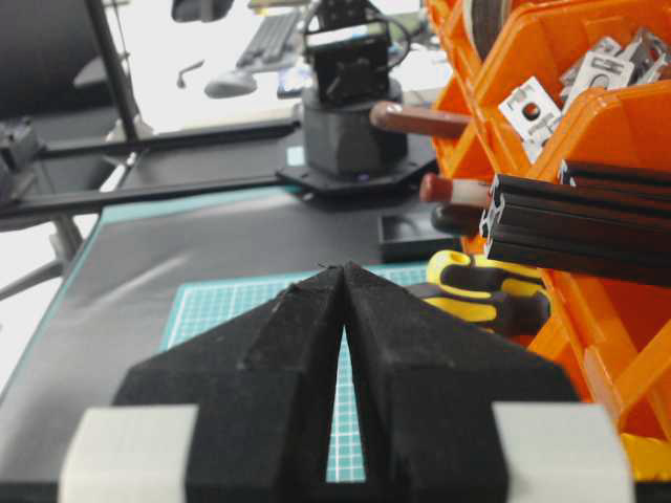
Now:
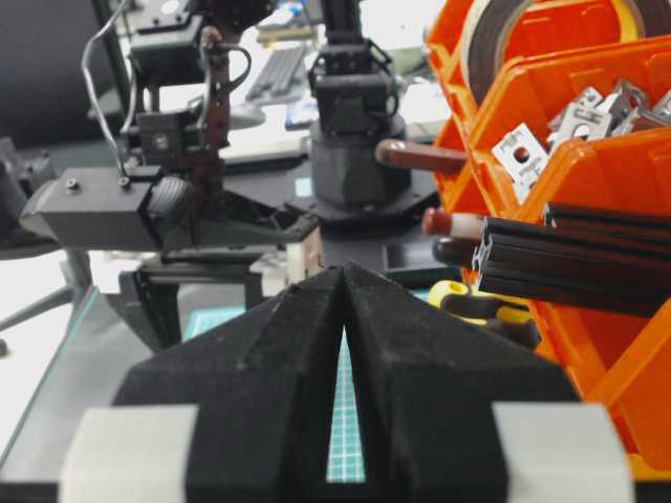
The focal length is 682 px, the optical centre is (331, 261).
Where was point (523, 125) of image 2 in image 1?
[533, 79]
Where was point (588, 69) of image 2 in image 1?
[605, 17]
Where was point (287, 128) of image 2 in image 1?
[279, 96]
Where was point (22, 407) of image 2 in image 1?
out of view
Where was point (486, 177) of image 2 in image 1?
[493, 136]
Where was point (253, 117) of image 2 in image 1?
[244, 85]
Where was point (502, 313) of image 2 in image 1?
[508, 286]
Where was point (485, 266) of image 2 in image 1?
[495, 231]
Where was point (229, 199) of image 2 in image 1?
moved
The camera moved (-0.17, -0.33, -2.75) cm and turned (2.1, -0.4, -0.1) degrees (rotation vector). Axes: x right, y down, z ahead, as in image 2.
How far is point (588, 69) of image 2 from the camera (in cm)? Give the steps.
Same point in image 1: (605, 17)
Lens distortion: small
Without the rotation = (605, 17) rotated by (-2.1, 0.4, 0.1) degrees = (608, 45)
Parallax in y = 45 − 69 = -24 px
Pixels from centre = 45 − 261 = -216 px
Depth = (focal length × move down − pixels from centre × move ahead) / parallax = (682 × (-0.33) − (-216) × (-2.75)) / (-24) = (-225.06 − 594) / (-24) = -819.06 / (-24) = 34.1 cm
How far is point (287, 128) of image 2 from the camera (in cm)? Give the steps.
Same point in image 1: (279, 96)
Lens distortion: small
Without the rotation = (279, 96) rotated by (-2.1, 0.4, 0.1) degrees = (284, 122)
Parallax in y = 122 − 128 = -6 px, too small to triangulate
Estimated depth ≈ 85.7 cm
